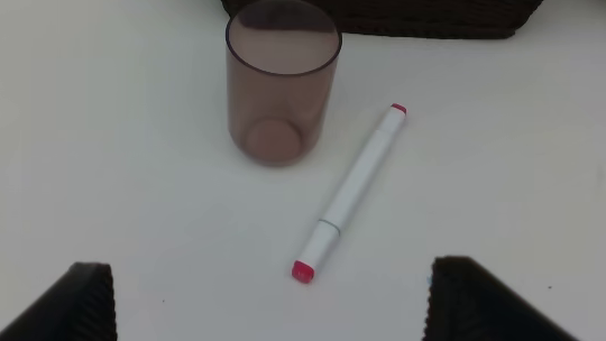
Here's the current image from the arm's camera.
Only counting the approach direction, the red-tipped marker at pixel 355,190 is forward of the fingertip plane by 28cm.
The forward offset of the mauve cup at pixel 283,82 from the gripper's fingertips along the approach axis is 26cm.
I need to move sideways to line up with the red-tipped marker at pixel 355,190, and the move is 6cm right.
